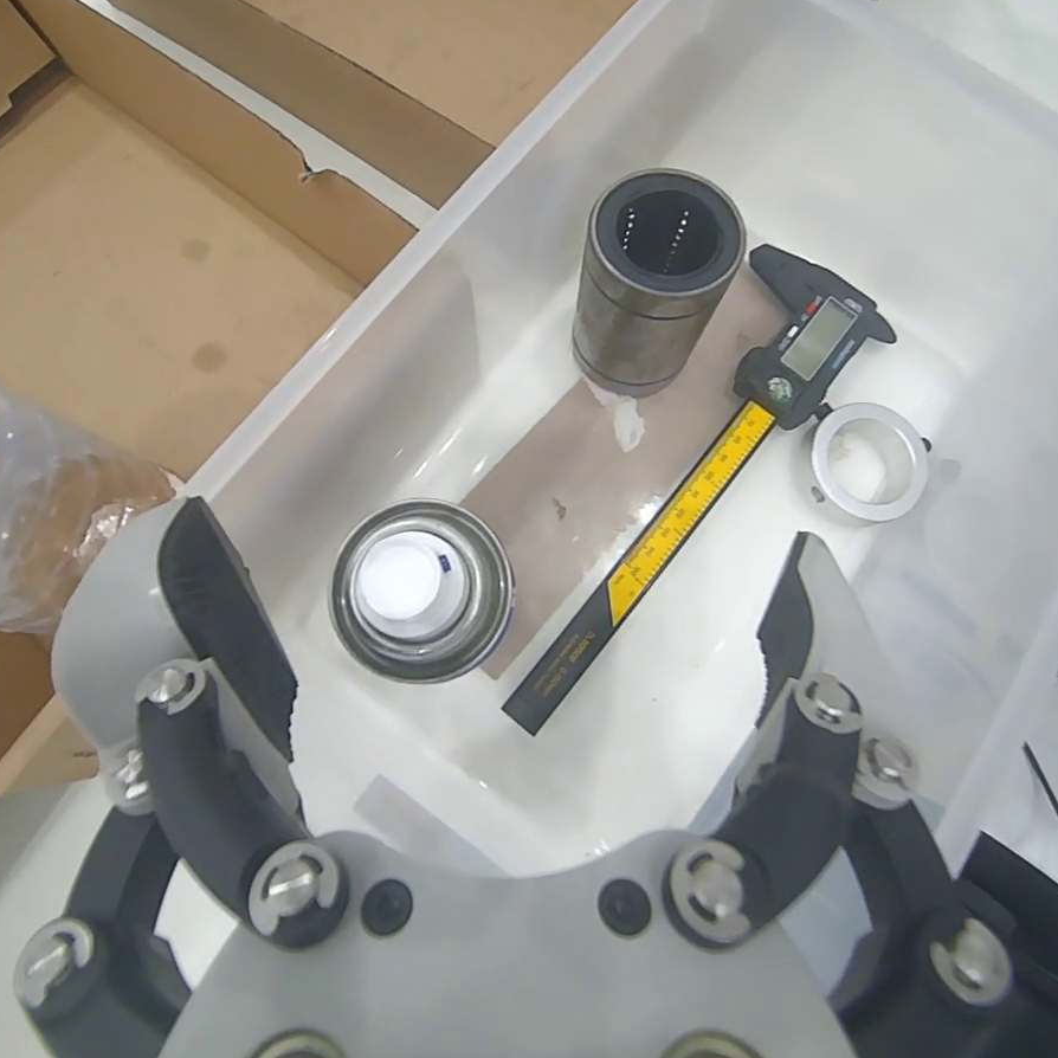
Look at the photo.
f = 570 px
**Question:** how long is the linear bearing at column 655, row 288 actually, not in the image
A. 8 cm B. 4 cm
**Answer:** A

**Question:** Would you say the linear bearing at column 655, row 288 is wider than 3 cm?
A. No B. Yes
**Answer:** B

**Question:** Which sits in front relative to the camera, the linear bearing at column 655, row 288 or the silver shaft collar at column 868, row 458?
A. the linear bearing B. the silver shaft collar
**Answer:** A

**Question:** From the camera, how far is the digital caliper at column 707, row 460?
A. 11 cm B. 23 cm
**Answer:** B

